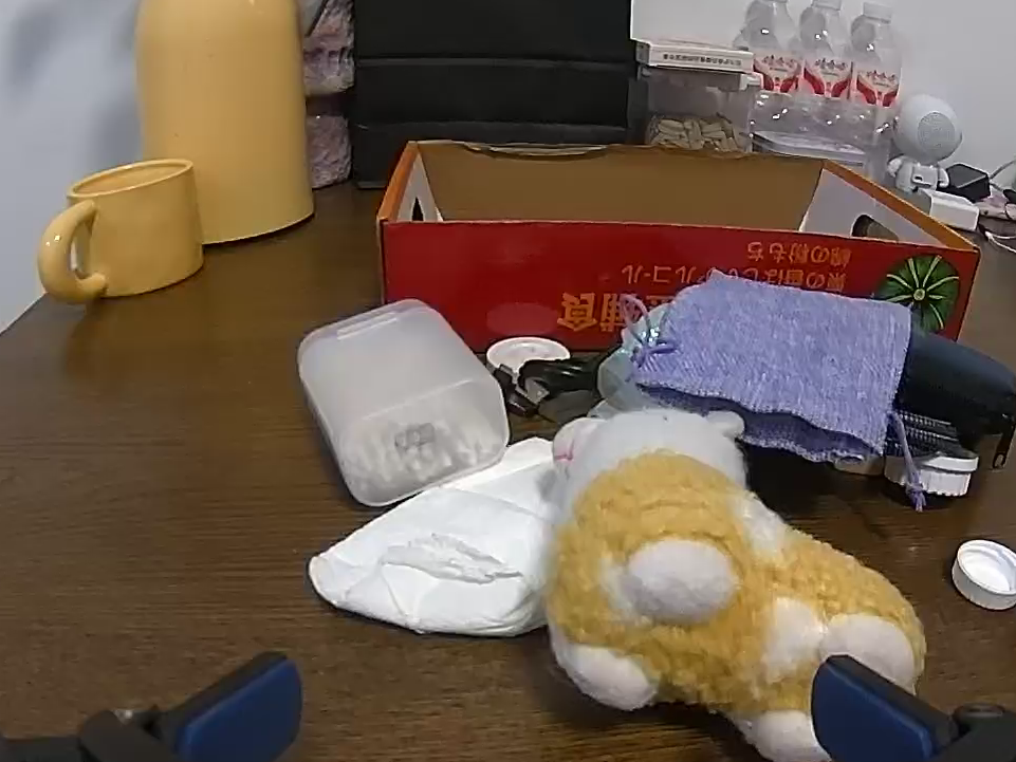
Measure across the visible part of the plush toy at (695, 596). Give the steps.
Physical size: about 6.5 cm
Edges: (589, 695), (780, 518)
Size in pixels = sqrt((780 - 589)^2 + (695 - 518)^2) = 260 px
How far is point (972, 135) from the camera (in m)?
0.812
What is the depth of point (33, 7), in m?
0.632
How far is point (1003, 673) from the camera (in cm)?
22.7
